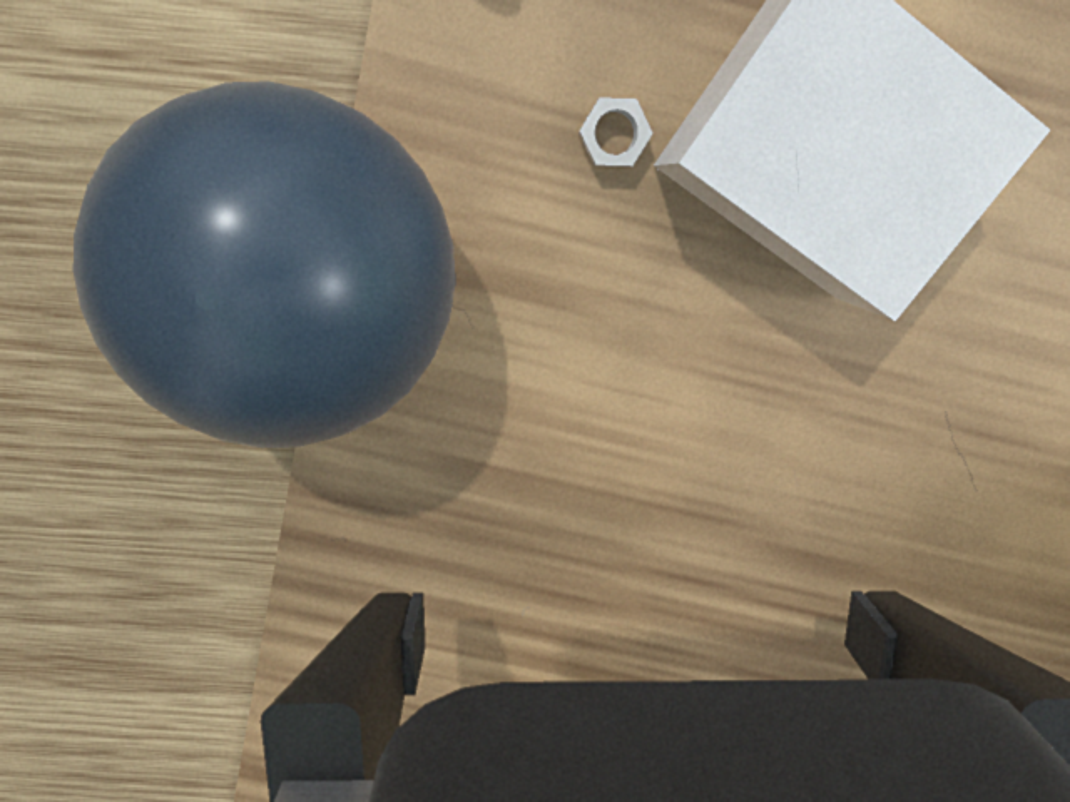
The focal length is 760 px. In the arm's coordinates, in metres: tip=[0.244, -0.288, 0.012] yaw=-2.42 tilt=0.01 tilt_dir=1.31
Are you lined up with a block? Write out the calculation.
Block: at (851, 146)
Going straight down, the gripper lands at: (612, 520)
Offset right in the image ≈ 0.036 m
Offset up in the image ≈ 0.087 m
Image right, in the arm's axes = (cos(yaw), sin(yaw)) = (cos(-2.42), sin(-2.42)) = (-0.751, -0.661)
Image up, in the arm's axes = (-sin(yaw), cos(yaw)) = (0.661, -0.751)
Move = offset right × image right + offset up × image up = 0.036 × (-0.751, -0.661) + 0.087 × (0.661, -0.751) = (0.030, -0.089) m
Target = tip + move = (0.244, -0.288) + (0.030, -0.089) = (0.274, -0.377) m
Distance to move = √(0.030² + (-0.089)²) = 0.094 m
Lined up (within 0.02 m)? 0.094 ≥ 0.02, so no
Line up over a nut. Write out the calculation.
Nut: at (636, 121)
Going straight down, the gripper lands at: (612, 520)
Offset right in the image ≈ 0.001 m
Offset up in the image ≈ 0.092 m
Image right, in the arm's axes = (cos(yaw), sin(yaw)) = (cos(-2.42), sin(-2.42)) = (-0.751, -0.661)
Image up, in the arm's axes = (-sin(yaw), cos(yaw)) = (0.661, -0.751)
Move = offset right × image right + offset up × image up = 0.001 × (-0.751, -0.661) + 0.092 × (0.661, -0.751) = (0.060, -0.070) m
Target = tip + move = (0.244, -0.288) + (0.060, -0.070) = (0.304, -0.358) m
Distance to move = √(0.060² + (-0.070)²) = 0.092 m
Lined up to begin with (within 0.02 m)? 0.092 ≥ 0.02, so no
